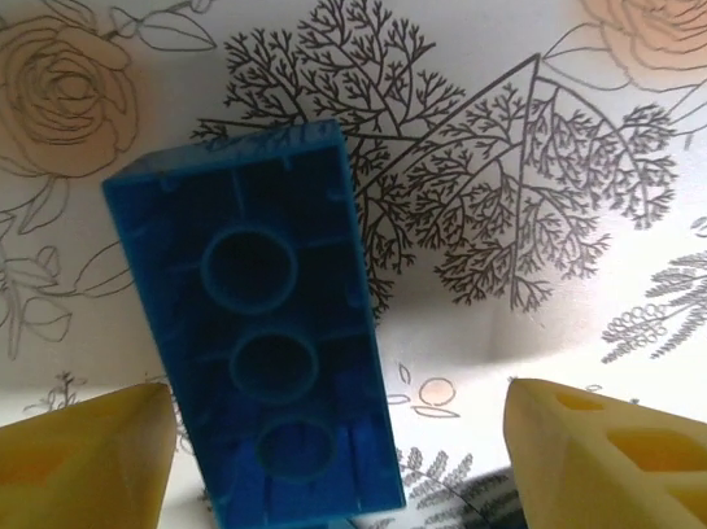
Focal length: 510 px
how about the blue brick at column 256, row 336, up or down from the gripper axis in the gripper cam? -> up
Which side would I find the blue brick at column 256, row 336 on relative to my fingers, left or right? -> left
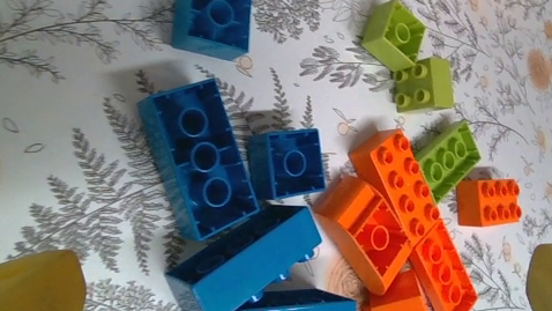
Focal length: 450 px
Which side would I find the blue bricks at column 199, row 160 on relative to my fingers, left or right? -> left
